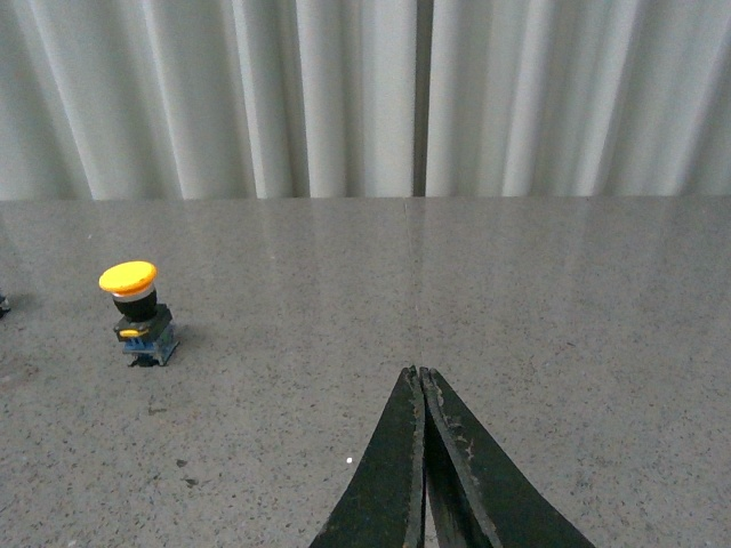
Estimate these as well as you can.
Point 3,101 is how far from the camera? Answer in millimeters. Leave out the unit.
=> 638
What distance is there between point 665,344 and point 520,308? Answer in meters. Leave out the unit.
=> 0.118
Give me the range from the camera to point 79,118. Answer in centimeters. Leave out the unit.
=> 63.1
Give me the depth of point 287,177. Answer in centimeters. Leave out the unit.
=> 70.6
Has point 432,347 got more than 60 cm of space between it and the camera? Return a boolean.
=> false
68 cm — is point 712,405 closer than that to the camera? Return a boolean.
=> true
